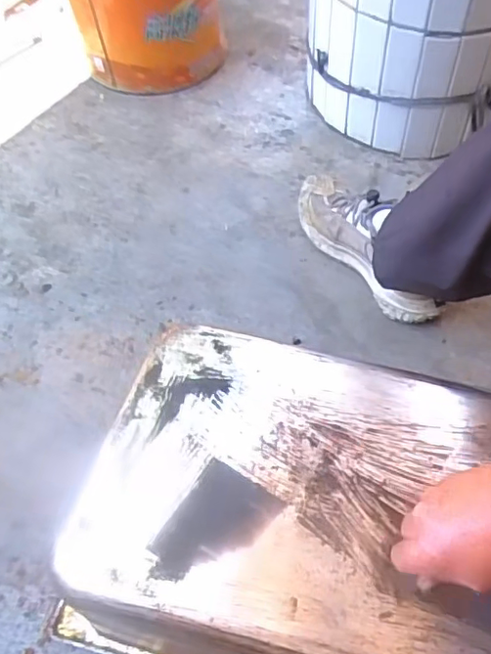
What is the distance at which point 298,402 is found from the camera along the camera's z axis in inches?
21.40

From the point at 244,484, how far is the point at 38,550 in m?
0.294

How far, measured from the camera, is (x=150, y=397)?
0.561 m

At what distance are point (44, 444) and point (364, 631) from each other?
46.1 centimetres

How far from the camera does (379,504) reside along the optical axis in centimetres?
47.8

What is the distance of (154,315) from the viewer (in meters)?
0.823

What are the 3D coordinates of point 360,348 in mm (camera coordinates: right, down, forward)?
(161, 31, 754)

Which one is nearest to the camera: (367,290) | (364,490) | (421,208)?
(364,490)

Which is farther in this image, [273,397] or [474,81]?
[474,81]

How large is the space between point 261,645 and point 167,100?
979mm

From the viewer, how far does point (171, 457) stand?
1.706 ft

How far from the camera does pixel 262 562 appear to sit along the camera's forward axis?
1.507ft

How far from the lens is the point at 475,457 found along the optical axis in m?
0.491

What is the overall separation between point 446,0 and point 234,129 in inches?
16.68

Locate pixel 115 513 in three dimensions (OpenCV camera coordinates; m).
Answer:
(-0.108, 0.163, 0.495)

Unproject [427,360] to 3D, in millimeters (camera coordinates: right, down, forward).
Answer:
(253, 47, 740)

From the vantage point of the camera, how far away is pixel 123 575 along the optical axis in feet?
1.521

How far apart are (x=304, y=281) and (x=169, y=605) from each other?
20.27 inches

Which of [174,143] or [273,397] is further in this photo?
[174,143]

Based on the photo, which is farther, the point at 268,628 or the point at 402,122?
the point at 402,122

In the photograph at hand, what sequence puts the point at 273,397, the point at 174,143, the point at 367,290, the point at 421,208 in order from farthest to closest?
the point at 174,143
the point at 367,290
the point at 421,208
the point at 273,397

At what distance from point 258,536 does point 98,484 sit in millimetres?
150

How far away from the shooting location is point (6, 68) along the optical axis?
2016 mm
